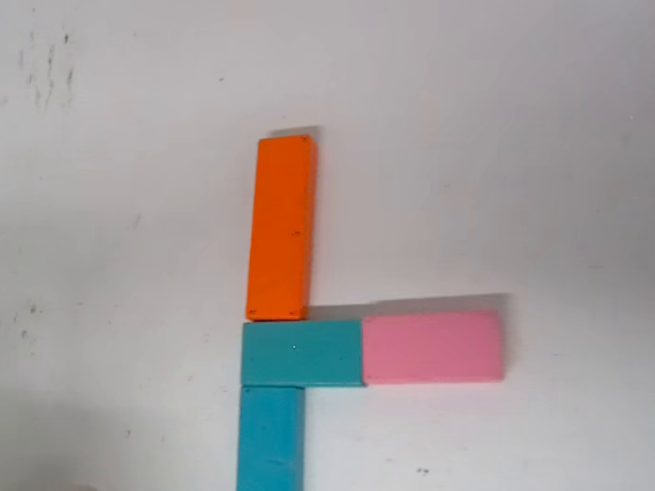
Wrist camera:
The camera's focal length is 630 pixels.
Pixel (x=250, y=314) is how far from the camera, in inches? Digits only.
12.0
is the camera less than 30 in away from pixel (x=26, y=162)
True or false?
True.
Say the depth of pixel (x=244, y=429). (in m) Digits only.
0.290
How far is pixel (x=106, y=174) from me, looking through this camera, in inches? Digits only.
14.2
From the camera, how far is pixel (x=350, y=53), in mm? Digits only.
344
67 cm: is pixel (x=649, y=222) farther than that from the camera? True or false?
False.
